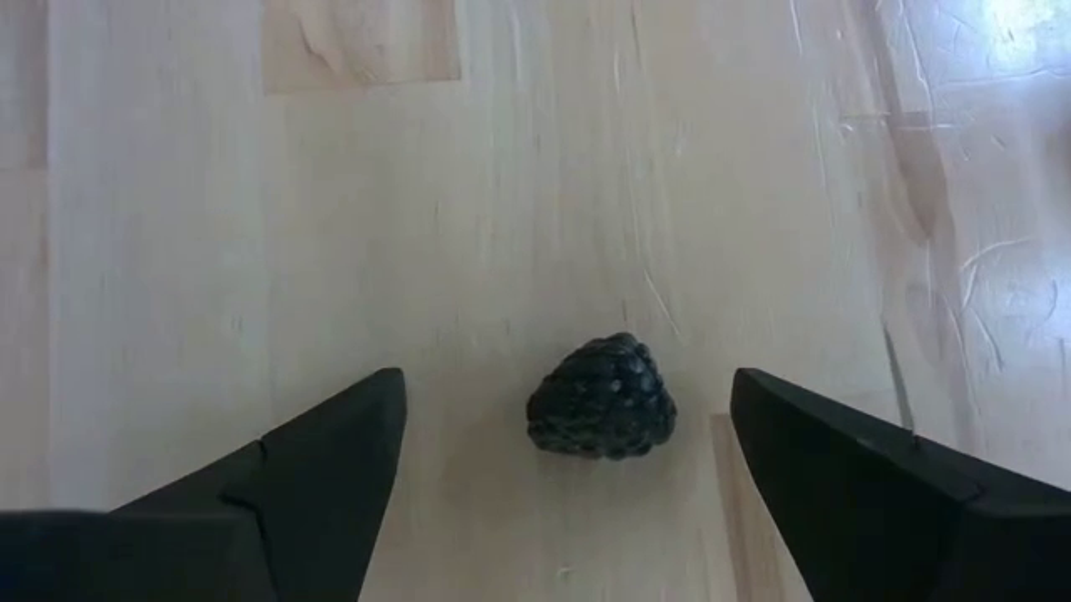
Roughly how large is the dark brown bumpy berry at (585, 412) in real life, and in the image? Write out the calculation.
True size ≈ 2.8 cm
Opposite edges: (530, 439), (661, 376)
Size in the image = √((661 − 530)² + (439 − 376)²) = 145 px
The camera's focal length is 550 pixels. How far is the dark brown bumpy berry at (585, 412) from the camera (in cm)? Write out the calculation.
Distance = focal length × true size ÷ size in the image = 550 × 2.8 ÷ 145 = 10.6 cm
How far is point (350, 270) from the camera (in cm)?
11.6
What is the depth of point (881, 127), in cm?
13.1
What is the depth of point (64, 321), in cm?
11.0
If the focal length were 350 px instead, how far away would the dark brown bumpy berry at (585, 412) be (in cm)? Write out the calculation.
Distance = focal length × true size ÷ size in the image = 350 × 2.8 ÷ 145 = 6.8 cm
